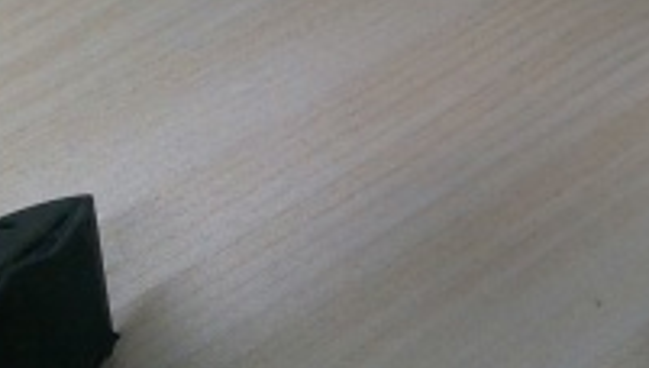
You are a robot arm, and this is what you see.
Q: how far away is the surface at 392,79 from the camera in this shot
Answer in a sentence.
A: The distance from the camera to the surface at 392,79 is 119 mm.
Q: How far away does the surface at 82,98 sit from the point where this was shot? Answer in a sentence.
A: Looking through the camera, the surface at 82,98 is about 121 mm away.
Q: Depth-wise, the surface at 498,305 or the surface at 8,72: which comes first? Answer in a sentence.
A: The surface at 498,305 and the surface at 8,72 differ in depth, and the closer of them is the surface at 498,305.
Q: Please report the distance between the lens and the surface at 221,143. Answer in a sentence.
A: In camera coordinates, the surface at 221,143 has a depth of 116 mm.
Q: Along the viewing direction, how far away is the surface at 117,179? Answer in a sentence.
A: The distance from the camera to the surface at 117,179 is 114 mm.
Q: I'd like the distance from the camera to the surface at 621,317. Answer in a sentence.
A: In this image, the depth of the surface at 621,317 is roughly 98 mm.
